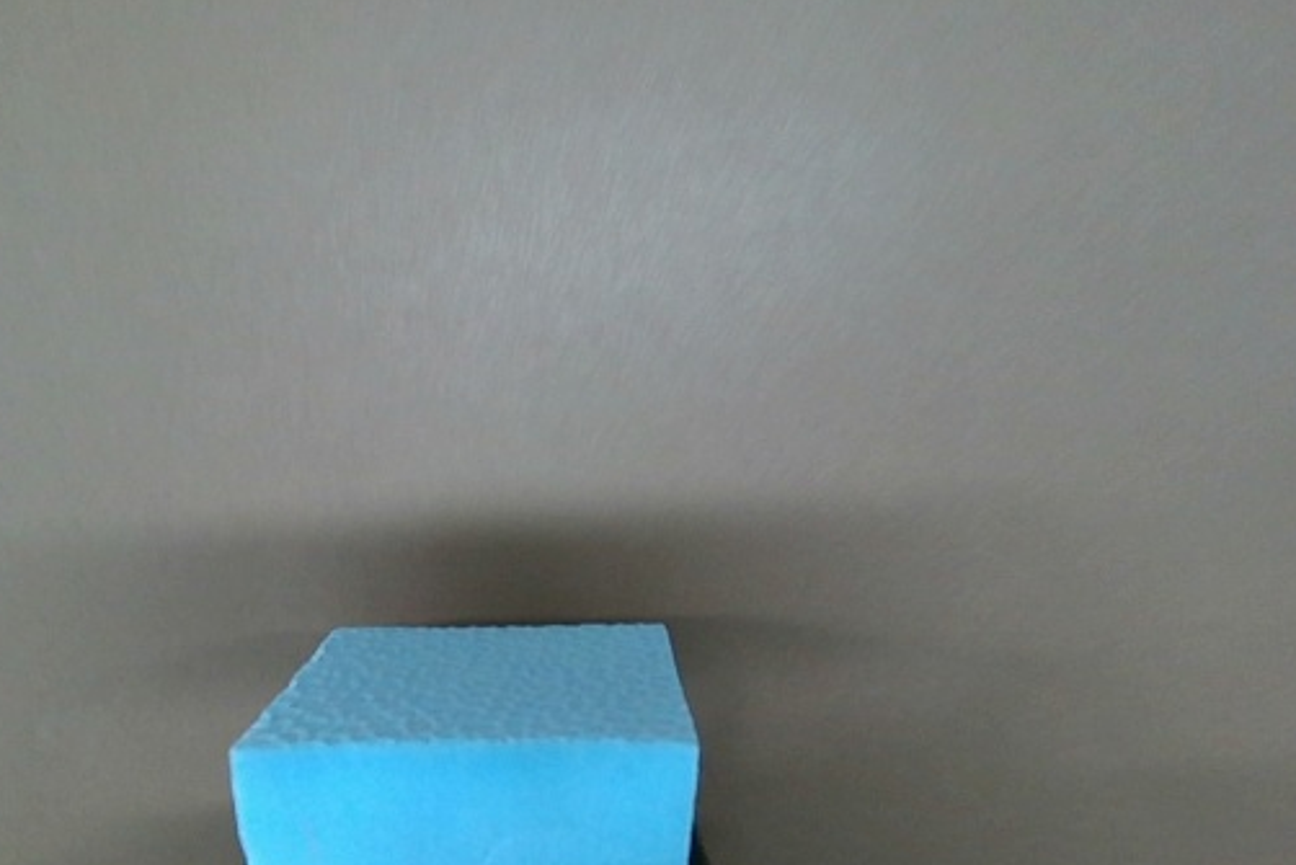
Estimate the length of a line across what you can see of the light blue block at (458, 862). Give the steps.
Real size ≈ 5.5 cm
Edge pixels: (249, 862), (685, 862)
Size in pixels = 685 - 249 = 436 px
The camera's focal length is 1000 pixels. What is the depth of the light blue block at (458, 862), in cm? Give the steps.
Distance from the camera = focal length * real size / size in pixels = 1000 * 5.5 / 436 = 12.6 cm
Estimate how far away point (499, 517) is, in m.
0.180
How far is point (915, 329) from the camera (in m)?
0.174
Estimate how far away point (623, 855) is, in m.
0.125
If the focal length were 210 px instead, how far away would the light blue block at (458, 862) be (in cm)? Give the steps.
Distance from the camera = focal length * real size / size in pixels = 210 * 5.5 / 436 = 2.6 cm
